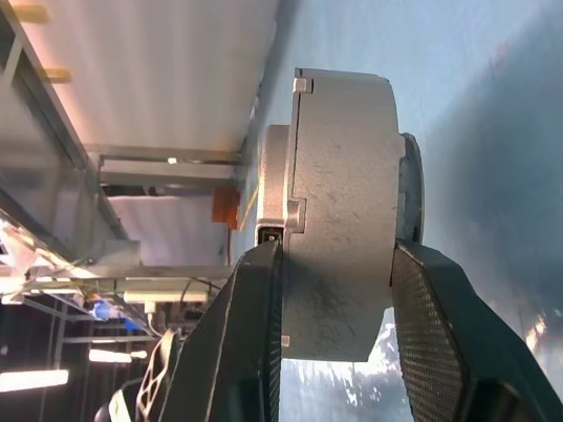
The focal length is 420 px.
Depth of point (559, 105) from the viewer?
13.1cm
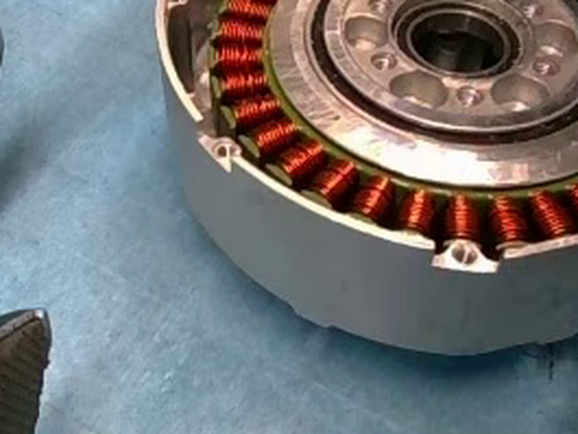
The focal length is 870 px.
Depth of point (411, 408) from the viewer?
12.6cm
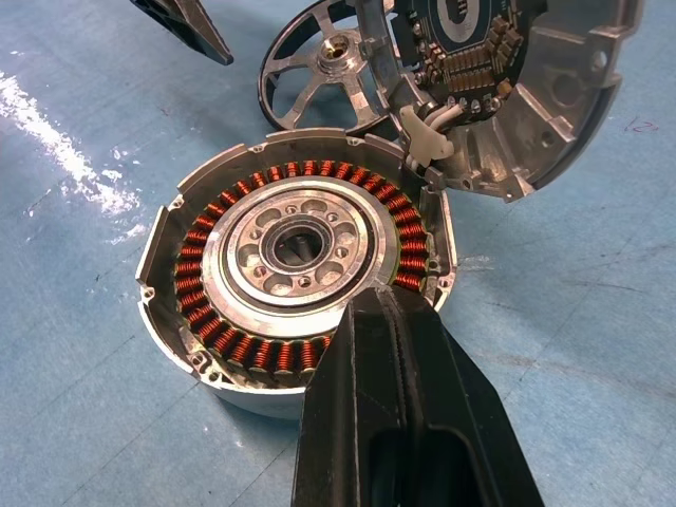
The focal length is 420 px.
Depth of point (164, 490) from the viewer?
12.3cm
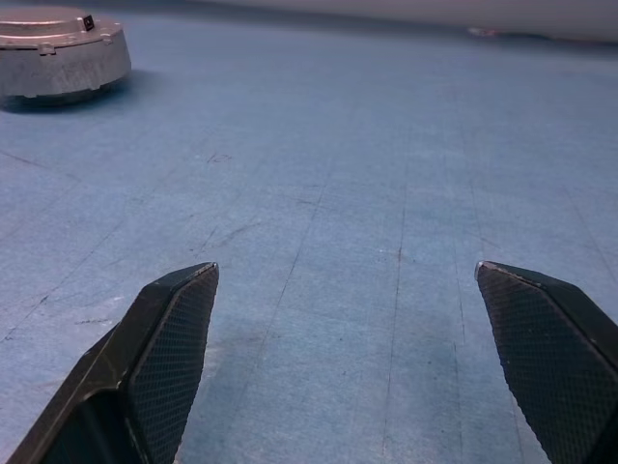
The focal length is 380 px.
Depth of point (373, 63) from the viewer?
35.6cm
